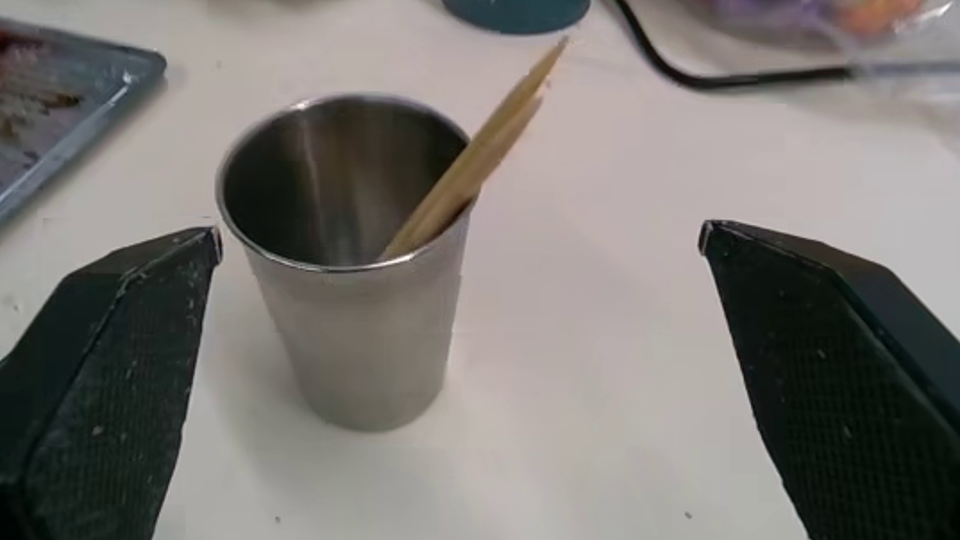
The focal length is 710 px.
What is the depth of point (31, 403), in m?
0.061
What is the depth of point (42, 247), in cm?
27.9
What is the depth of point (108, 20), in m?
0.411
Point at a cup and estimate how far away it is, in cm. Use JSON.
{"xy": [351, 281], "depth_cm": 16.2}
